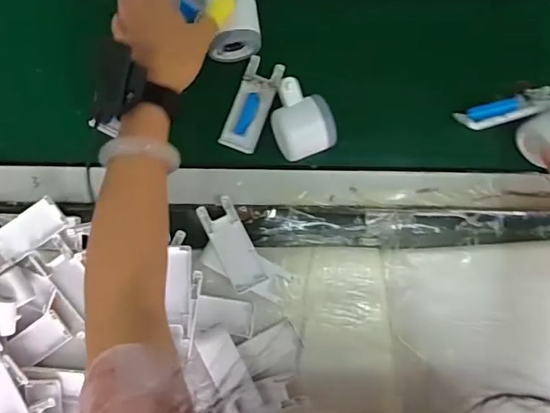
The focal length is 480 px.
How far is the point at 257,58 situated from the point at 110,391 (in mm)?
389

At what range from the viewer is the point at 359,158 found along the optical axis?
0.771m

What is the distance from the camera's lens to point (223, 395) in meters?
0.511

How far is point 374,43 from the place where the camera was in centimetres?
72.8

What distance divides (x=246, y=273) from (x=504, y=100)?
349mm

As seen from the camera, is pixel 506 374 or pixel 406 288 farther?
pixel 506 374

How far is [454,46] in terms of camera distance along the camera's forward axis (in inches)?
25.56

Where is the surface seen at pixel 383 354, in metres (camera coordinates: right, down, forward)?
(0.124, 0.173, 0.555)

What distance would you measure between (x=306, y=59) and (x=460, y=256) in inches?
15.83

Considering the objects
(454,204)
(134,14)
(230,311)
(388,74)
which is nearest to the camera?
(134,14)

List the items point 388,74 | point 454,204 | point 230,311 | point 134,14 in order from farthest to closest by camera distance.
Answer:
point 388,74, point 454,204, point 230,311, point 134,14

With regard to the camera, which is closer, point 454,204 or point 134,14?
point 134,14

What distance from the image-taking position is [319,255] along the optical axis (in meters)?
0.544

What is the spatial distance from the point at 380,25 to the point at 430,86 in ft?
0.383

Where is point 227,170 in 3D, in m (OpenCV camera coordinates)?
(-0.056, -0.040, 0.546)

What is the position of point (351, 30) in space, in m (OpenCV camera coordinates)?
(0.110, -0.259, 0.744)

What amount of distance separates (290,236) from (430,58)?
320 millimetres

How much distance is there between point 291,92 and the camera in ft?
1.666

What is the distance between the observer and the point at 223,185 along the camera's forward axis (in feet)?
1.770

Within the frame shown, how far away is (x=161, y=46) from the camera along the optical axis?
44.5cm

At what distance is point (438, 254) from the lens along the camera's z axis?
1.818 ft

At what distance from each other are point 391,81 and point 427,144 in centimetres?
10.9
